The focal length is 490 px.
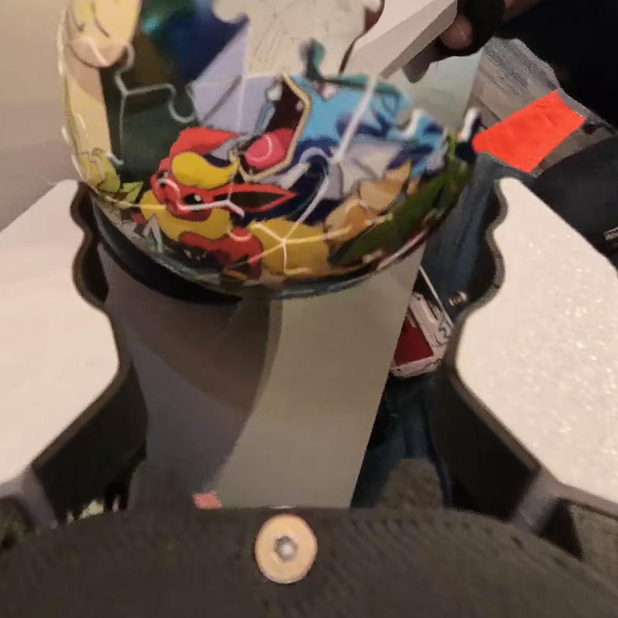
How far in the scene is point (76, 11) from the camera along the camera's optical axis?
3.64 inches

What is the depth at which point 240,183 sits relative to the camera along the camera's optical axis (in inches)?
3.77

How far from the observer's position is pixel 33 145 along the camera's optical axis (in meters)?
0.17

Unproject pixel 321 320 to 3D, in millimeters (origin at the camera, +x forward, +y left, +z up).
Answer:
(218, -5, -1)

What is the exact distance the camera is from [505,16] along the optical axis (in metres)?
0.27

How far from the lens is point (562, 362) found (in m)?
0.08

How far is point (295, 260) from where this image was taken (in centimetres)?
11.1

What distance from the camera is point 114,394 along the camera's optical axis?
7.1 cm

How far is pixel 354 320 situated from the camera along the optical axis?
228 millimetres

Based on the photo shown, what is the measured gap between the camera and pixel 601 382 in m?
0.07

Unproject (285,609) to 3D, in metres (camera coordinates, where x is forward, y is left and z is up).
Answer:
(0.052, 0.002, -0.026)

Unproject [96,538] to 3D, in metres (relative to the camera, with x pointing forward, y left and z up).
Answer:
(0.055, 0.022, -0.022)
